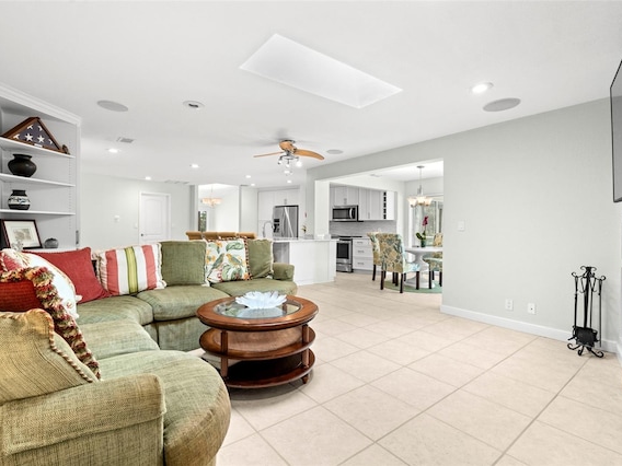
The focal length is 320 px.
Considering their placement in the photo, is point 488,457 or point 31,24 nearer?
point 488,457

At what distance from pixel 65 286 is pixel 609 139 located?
4299 millimetres

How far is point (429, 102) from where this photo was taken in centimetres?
302

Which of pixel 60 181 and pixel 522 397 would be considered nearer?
pixel 522 397

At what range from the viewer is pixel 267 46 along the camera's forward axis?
7.37 ft

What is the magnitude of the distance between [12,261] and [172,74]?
6.06 ft

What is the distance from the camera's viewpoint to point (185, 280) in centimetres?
311

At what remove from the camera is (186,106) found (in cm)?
322

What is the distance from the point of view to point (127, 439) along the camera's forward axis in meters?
0.86

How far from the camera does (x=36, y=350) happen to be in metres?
0.78

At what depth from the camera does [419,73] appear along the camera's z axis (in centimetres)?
247

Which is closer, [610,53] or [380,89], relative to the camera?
[610,53]

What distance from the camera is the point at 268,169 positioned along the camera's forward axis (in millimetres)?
6538

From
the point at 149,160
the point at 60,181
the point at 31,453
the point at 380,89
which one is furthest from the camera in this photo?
the point at 149,160

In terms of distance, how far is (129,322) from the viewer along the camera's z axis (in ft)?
6.57

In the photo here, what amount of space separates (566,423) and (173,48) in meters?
3.28

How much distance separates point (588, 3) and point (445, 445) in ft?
7.86

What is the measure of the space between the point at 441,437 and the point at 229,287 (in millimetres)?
2175

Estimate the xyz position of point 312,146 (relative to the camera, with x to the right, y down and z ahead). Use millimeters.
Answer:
(25, -1269, 4687)

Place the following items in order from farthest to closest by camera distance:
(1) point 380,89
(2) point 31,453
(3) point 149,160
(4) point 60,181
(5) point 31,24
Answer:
(3) point 149,160
(4) point 60,181
(1) point 380,89
(5) point 31,24
(2) point 31,453

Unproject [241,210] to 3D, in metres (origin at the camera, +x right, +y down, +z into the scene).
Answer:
(-2.12, -0.69, 9.85)

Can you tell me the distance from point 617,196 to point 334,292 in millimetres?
3691

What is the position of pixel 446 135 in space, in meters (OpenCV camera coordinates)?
(1.69, -1.22, 4.01)
